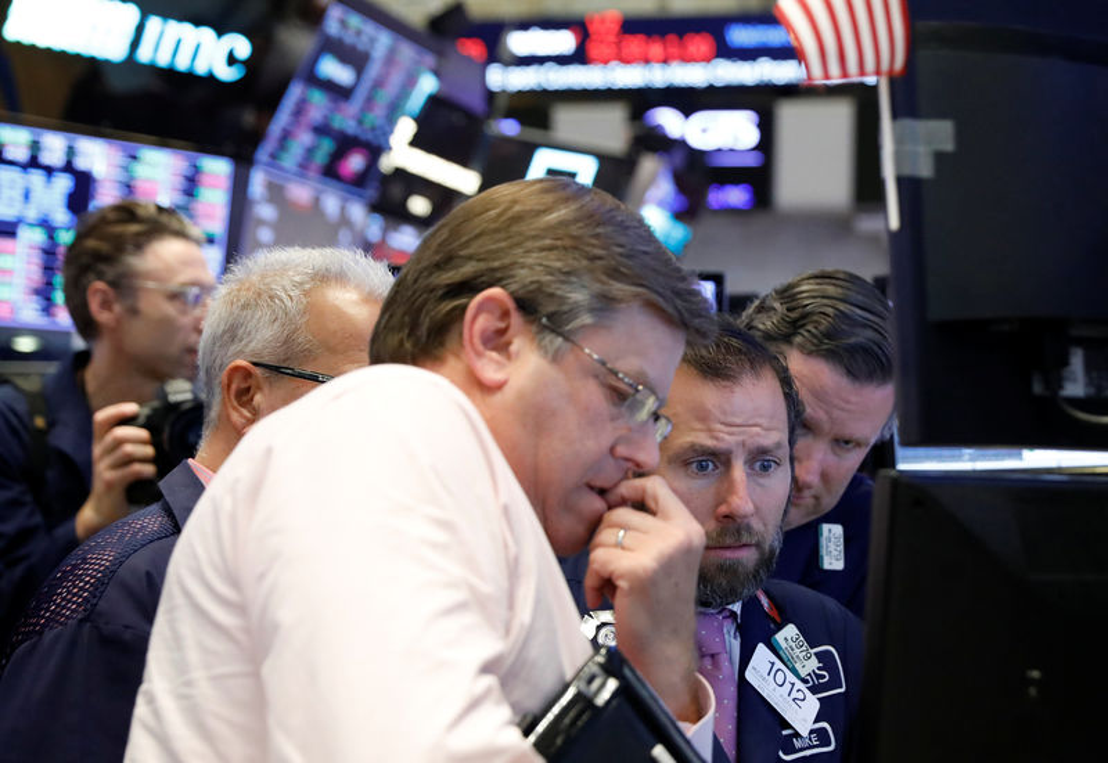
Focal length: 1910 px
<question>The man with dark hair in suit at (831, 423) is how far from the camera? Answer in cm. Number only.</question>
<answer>254.3</answer>
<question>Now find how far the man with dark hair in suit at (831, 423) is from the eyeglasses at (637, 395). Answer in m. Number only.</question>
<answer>0.909</answer>
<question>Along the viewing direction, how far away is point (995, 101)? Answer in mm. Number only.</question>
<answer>1666</answer>
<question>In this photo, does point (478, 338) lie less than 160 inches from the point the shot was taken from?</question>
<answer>yep</answer>
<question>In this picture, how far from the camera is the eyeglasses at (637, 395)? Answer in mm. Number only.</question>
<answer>1684</answer>
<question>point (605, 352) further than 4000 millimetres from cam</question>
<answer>nope</answer>
